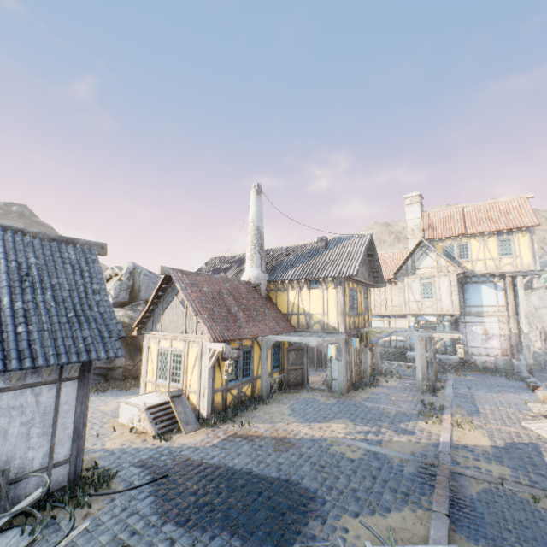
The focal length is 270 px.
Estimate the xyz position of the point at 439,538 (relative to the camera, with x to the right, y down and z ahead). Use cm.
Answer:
(295, 470, 486)

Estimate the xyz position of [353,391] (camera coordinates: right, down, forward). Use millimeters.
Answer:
(4164, 6123, 14250)

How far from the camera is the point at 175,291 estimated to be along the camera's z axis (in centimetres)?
1180

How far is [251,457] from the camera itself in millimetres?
7629

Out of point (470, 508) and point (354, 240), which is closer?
point (470, 508)

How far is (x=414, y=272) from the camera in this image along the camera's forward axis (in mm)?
22281

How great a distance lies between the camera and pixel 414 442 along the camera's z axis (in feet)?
28.2

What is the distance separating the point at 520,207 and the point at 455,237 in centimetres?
478

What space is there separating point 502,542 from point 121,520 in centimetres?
705

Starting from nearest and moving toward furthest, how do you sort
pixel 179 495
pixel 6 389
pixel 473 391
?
pixel 6 389 → pixel 179 495 → pixel 473 391

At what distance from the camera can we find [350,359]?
1470cm

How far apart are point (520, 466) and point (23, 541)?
11.3 metres

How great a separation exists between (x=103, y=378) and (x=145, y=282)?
236 inches

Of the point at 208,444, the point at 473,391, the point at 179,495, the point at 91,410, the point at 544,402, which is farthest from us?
the point at 473,391

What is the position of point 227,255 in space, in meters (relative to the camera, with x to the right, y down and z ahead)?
(-3.85, -1.55, 23.02)

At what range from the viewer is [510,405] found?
12141mm

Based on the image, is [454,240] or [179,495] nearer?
[179,495]

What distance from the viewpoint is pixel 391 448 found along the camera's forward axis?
26.9 ft

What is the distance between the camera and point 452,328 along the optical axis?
2036cm

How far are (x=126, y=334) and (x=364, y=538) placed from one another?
15.2 meters

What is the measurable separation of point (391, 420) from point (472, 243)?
653 inches

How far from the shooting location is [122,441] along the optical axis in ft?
28.0

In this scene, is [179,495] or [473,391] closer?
[179,495]
